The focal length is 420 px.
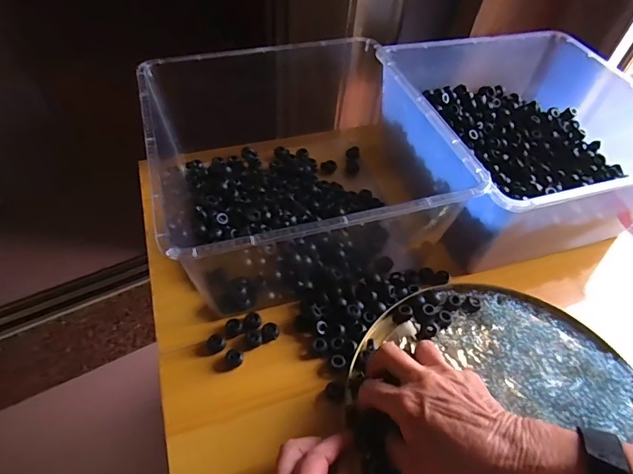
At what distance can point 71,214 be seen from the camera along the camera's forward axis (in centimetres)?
136.0

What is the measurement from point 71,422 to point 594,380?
47.28 inches

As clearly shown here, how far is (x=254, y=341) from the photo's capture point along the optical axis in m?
0.429

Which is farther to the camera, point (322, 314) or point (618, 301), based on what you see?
point (618, 301)

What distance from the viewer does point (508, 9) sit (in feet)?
1.993

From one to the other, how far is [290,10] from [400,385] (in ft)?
2.200

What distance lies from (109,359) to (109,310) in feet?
0.449

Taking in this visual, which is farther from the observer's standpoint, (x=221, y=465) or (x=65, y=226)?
(x=65, y=226)

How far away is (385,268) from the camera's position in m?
0.484

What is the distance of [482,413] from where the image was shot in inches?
11.86

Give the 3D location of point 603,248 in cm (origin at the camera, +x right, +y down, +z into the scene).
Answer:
(38.7, 1.5, 57.2)

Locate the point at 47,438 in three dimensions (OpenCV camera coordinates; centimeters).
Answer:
(-67.4, 50.7, 106.5)

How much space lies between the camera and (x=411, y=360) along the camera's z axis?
34.7 centimetres

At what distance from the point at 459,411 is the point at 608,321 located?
134.6 centimetres

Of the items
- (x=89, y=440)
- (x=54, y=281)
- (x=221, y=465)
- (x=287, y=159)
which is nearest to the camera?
(x=221, y=465)

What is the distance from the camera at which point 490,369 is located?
424 millimetres

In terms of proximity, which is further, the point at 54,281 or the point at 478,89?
the point at 54,281

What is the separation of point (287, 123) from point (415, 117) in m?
0.453

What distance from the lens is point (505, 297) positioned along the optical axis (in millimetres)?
474

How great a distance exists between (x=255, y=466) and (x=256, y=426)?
33 millimetres

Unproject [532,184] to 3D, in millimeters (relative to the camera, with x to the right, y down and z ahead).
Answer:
(276, -67, 543)

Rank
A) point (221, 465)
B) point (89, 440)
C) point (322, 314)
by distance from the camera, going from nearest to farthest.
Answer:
point (221, 465) < point (322, 314) < point (89, 440)

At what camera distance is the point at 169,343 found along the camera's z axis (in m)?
0.421
